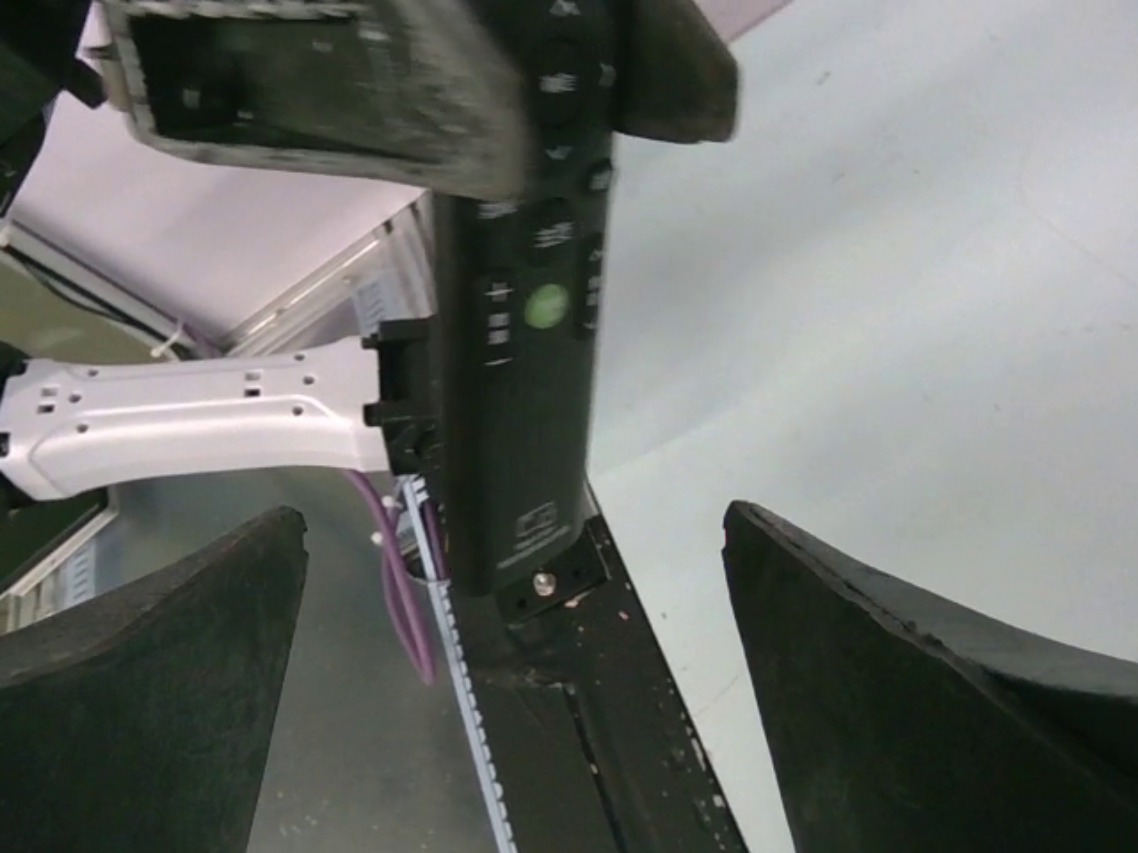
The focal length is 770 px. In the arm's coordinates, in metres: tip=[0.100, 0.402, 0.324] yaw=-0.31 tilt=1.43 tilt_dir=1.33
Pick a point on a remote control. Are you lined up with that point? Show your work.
Remote control: at (518, 265)
Going straight down, the gripper lands at: (808, 732)
Error right in the image: about 0.018 m (measured parallel to the ground, though from here the point appears left of the landing spot)
Error up in the image: about 0.031 m
Image right, in the arm's axes = (cos(yaw), sin(yaw)) = (cos(-0.31), sin(-0.31)) = (0.952, -0.305)
Image up, in the arm's axes = (-sin(yaw), cos(yaw)) = (0.305, 0.952)
Move = error right * image right + error up * image up = 0.018 * (0.952, -0.305) + 0.031 * (0.305, 0.952) = (0.027, 0.024) m
Target = tip + move = (0.100, 0.402) + (0.027, 0.024) = (0.127, 0.426) m
Distance to move = sqrt(0.027^2 + 0.024^2) = 0.036 m
Lined up (within 0.02 m)? 0.036 >= 0.02, so no
